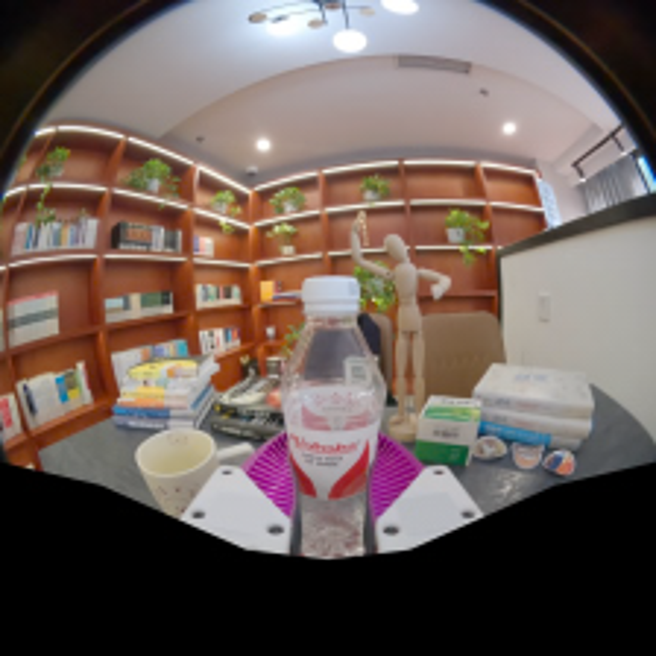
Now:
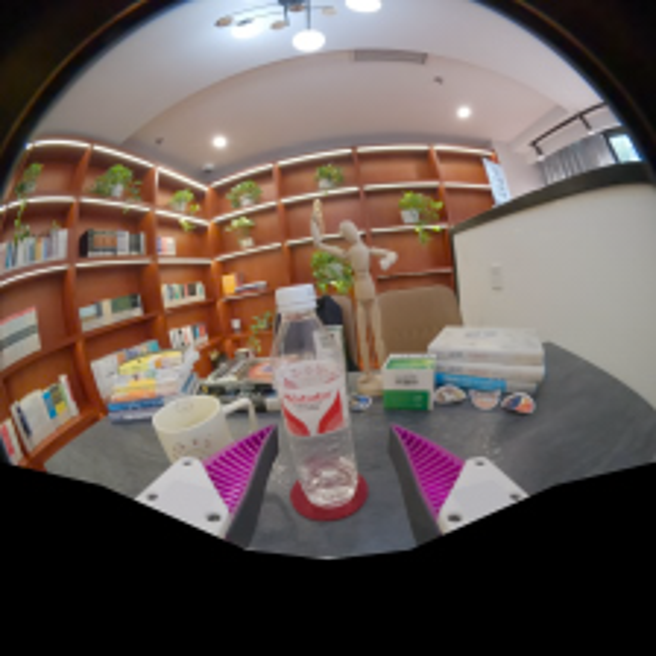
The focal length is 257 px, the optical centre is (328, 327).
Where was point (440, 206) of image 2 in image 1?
[487, 226]
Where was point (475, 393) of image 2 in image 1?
[517, 448]
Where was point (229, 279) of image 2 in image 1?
[268, 285]
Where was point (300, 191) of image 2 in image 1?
[344, 202]
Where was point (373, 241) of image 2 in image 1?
[417, 260]
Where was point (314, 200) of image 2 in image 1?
[359, 212]
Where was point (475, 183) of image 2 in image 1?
[522, 203]
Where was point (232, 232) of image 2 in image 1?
[274, 238]
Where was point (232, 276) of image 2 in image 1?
[271, 283]
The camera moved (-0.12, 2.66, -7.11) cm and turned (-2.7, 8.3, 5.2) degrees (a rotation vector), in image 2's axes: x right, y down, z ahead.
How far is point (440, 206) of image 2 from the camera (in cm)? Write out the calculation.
Match in image 1: (487, 226)
Lens distortion: too large to triangulate
Estimated depth ≈ 205.5 cm
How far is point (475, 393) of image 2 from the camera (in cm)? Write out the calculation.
Match in image 1: (517, 448)
Lens distortion: too large to triangulate
Estimated depth ≈ 39.3 cm
